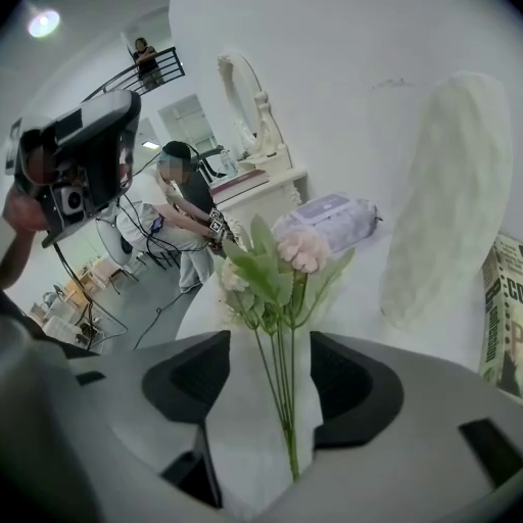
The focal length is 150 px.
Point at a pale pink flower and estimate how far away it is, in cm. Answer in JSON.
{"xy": [303, 247], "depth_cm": 11.0}
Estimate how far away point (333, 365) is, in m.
0.066
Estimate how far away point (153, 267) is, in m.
2.461
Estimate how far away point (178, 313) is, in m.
1.458
